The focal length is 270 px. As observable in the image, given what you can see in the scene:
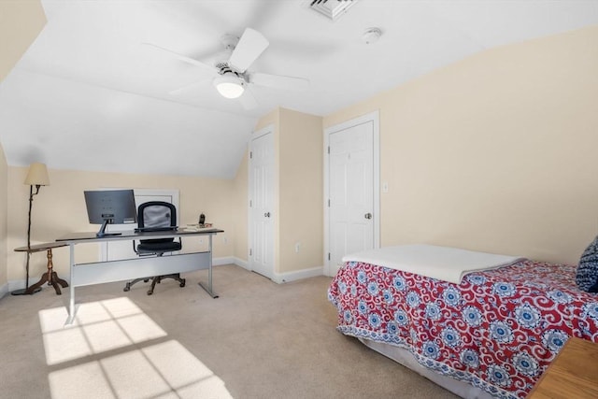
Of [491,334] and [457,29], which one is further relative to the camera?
[457,29]

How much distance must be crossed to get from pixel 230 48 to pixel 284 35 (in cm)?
46

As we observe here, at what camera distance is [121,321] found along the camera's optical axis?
246cm

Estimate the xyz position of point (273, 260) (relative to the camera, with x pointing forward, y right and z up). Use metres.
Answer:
(3.78, -0.35, -0.83)

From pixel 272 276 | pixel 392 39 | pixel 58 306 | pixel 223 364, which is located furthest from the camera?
pixel 272 276

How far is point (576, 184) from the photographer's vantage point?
190 centimetres

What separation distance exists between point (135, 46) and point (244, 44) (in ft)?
3.67

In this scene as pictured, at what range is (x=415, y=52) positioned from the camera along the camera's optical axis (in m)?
2.38

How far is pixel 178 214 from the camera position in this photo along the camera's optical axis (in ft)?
14.5

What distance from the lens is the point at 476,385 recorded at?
1.41 metres

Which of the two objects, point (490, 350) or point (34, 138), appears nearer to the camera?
point (490, 350)

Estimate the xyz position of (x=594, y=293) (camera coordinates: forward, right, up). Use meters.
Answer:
(1.24, 1.33, -0.42)

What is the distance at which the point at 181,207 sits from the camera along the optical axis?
14.6 ft

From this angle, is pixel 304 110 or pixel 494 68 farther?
pixel 304 110

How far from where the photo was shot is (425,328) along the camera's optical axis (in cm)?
162

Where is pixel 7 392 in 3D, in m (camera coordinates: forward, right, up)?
(1.54, -1.63, -1.08)

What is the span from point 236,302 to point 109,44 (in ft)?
8.61

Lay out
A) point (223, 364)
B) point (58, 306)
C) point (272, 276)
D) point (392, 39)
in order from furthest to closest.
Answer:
1. point (272, 276)
2. point (58, 306)
3. point (392, 39)
4. point (223, 364)

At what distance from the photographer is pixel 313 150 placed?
13.1 feet

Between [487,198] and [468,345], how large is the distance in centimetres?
138

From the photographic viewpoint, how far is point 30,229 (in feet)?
11.1

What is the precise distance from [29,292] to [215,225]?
7.81 ft

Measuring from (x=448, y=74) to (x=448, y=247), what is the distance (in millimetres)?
1632
